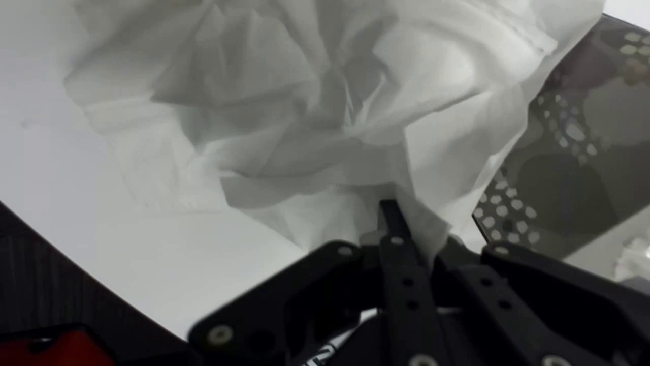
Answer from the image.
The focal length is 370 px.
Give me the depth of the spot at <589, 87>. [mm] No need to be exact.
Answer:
Around 182 mm.
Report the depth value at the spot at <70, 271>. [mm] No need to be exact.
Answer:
Around 1231 mm.
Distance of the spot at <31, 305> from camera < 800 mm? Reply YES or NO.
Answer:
NO.
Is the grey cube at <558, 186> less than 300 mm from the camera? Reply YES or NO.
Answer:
YES.
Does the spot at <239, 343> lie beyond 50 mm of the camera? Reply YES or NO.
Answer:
YES.
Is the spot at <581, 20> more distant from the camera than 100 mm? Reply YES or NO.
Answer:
YES.
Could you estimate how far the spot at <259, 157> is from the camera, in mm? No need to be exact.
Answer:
Around 223 mm.
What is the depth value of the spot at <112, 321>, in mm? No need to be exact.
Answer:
Around 1382 mm.
